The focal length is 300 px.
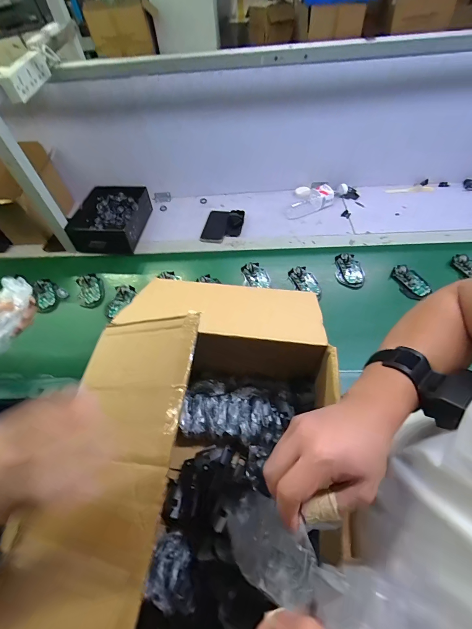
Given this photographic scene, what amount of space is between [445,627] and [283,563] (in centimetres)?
12.0

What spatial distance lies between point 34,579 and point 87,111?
1.10 meters

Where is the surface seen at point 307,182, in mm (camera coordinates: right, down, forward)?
(269, -503, 1110)

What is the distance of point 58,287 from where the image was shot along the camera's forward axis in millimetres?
834

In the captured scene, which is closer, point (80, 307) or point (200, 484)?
point (200, 484)

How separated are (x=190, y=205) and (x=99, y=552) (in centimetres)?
97.0

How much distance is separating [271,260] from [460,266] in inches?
19.52

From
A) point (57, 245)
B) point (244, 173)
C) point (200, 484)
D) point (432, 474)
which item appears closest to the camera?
point (432, 474)

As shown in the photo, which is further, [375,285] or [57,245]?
[57,245]

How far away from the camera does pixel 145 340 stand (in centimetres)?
40.6

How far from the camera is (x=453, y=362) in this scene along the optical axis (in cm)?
33.9

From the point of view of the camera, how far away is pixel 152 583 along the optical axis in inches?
16.39

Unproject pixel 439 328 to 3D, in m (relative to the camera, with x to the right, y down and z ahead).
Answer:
(0.235, 0.015, 0.346)

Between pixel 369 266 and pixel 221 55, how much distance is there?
2.191ft

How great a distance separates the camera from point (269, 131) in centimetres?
98.2

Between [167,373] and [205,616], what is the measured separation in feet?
1.08

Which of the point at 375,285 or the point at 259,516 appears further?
the point at 375,285

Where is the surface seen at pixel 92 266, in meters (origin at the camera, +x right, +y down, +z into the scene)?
(-0.442, -0.149, 0.897)

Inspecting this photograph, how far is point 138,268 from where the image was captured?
90.3 centimetres

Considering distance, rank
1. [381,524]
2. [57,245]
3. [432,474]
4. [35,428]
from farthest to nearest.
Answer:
[57,245] → [381,524] → [432,474] → [35,428]

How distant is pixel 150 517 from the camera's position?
0.29 metres

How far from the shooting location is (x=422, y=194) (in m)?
0.97

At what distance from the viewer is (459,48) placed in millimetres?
685
